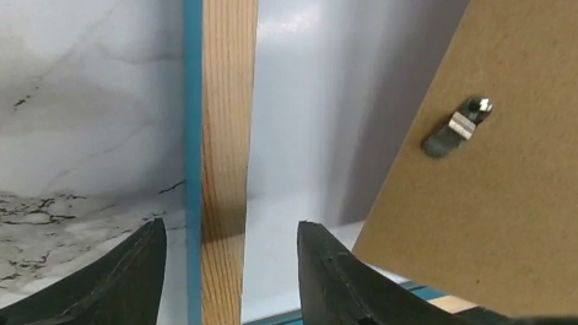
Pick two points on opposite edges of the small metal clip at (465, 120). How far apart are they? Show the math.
Physical span ≈ 2.3 cm
Opposite edges: (430, 155), (489, 98)
Apparent span = √((489 - 430)² + (155 - 98)²) = 82 px
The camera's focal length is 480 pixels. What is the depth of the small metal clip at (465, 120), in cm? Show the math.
Depth = focal length × physical span / apparent span = 480 × 2.3 / 82 = 13.5 cm
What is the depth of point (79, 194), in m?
0.152
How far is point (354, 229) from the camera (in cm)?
20.7
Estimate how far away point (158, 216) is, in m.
0.167
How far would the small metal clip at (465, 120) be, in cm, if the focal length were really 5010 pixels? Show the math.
Depth = focal length × physical span / apparent span = 5010 × 2.3 / 82 = 140.5 cm
